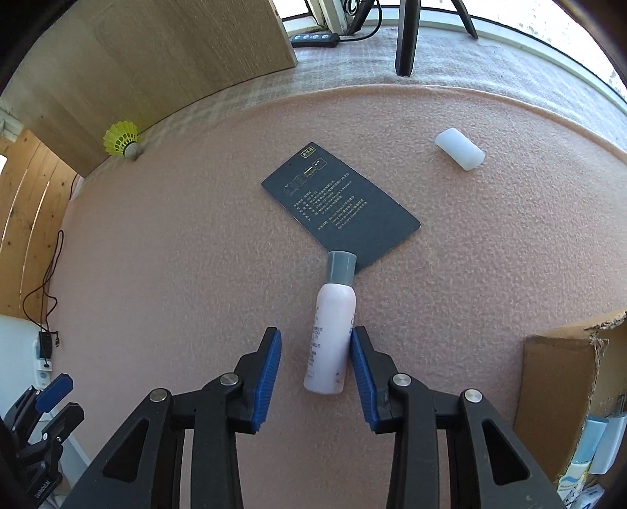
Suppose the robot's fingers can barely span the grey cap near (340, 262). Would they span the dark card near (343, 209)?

No

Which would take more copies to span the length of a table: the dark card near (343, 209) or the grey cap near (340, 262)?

The grey cap

